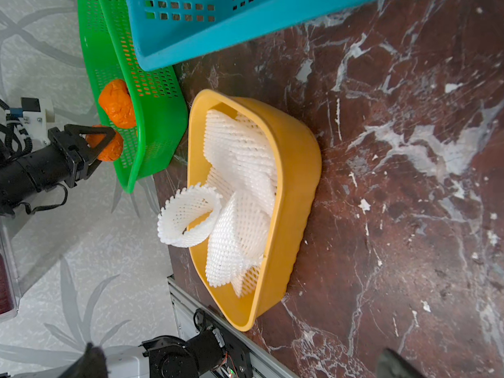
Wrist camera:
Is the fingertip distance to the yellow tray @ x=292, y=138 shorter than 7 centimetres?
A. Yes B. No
B
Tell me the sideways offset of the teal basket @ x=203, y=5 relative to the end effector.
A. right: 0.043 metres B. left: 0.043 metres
B
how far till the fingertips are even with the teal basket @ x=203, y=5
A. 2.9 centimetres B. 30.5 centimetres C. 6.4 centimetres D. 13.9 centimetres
B
